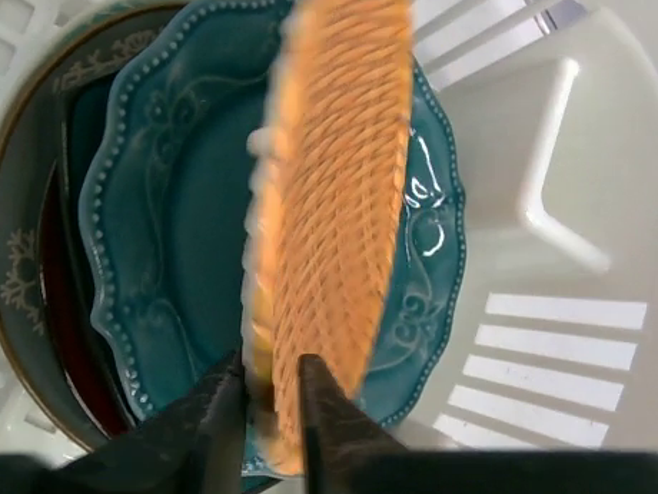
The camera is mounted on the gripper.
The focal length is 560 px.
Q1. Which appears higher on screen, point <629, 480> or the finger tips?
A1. The finger tips

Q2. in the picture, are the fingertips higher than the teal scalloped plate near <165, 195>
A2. No

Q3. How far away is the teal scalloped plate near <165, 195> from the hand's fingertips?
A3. Approximately 8.8 cm

